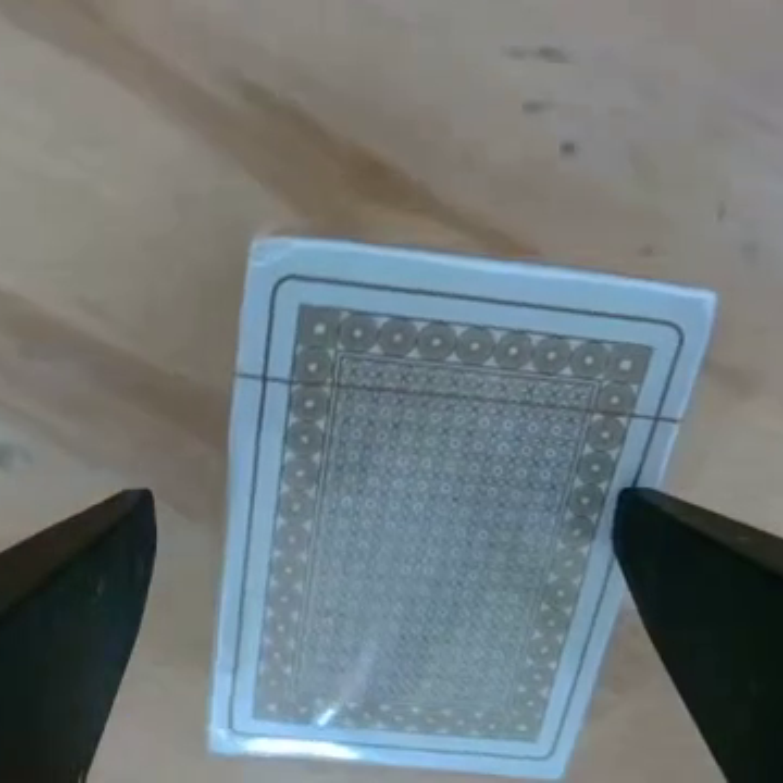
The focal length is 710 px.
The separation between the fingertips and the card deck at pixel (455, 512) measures 11mm.
